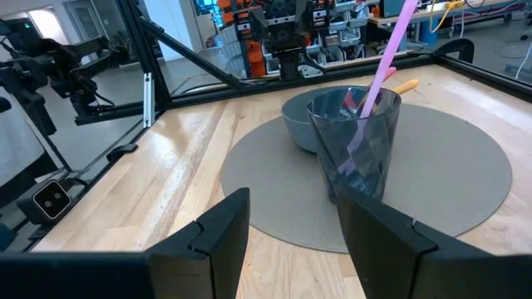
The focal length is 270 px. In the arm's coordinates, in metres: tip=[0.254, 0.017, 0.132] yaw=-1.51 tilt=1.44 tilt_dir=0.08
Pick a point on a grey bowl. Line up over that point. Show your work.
Grey bowl: pixel (294, 107)
Spot straight below the gripper: below the image
Error right in the image ≈ 0.017 m
Error up in the image ≈ 0.355 m
Image right, in the arm's axes = (cos(yaw), sin(yaw)) = (cos(-1.51), sin(-1.51)) = (0.061, -0.998)
Image up, in the arm's axes = (-sin(yaw), cos(yaw)) = (0.998, 0.061)
Move = error right · image right + error up · image up = 0.017 · (0.061, -0.998) + 0.355 · (0.998, 0.061) = (0.355, 0.005) m
New position = tip + move = (0.254, 0.017) + (0.355, 0.005) = (0.609, 0.022) m
Distance to move = √(0.355² + 0.005²) = 0.355 m
Already lined up (within 0.02 m)? 0.355 ≥ 0.02, so no
